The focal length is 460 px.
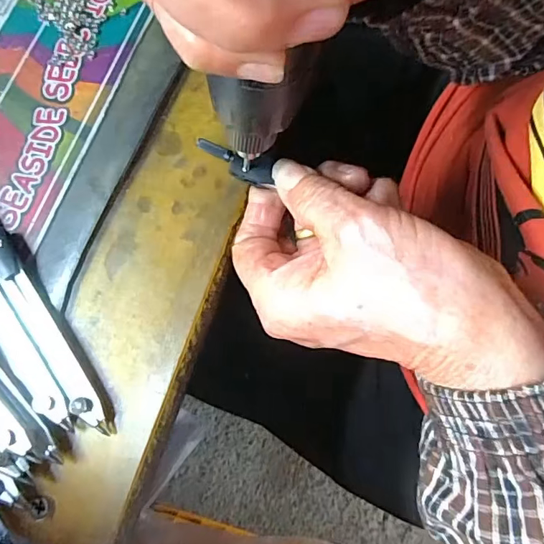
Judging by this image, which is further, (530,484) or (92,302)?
(92,302)

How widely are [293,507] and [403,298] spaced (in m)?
0.730

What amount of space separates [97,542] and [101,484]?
2.0 centimetres

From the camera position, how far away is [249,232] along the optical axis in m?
0.203

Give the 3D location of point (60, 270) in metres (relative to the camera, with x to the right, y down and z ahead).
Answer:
(-0.093, -0.001, 0.195)

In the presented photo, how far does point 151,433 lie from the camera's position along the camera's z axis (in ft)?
0.604

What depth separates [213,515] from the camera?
30.05 inches

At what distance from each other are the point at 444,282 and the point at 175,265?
110 millimetres

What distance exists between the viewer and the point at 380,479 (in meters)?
0.348

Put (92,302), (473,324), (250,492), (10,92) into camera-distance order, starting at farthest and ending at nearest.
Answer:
(250,492) → (10,92) → (92,302) → (473,324)

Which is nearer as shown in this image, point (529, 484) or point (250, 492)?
point (529, 484)

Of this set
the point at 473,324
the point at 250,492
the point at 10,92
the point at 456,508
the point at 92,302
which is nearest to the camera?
the point at 473,324

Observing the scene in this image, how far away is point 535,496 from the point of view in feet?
0.473

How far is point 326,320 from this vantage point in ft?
0.539

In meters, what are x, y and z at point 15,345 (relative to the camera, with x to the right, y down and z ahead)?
(-0.107, 0.030, 0.185)

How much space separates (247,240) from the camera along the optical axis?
7.91 inches

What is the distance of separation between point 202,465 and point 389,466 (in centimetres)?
51.4

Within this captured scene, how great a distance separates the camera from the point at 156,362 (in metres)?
0.188

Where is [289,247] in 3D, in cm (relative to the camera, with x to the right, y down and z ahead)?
(0.8, -1.2, 21.5)

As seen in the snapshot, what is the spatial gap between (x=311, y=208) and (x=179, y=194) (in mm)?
66

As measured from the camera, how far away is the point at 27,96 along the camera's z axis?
0.217 m

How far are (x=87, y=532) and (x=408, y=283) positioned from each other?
0.498ft
